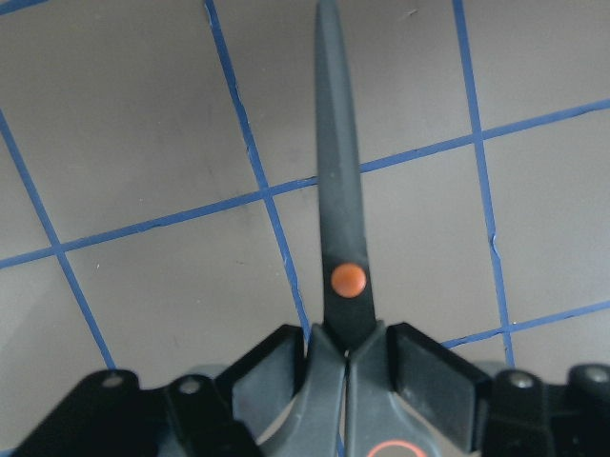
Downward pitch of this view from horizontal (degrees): 74 deg
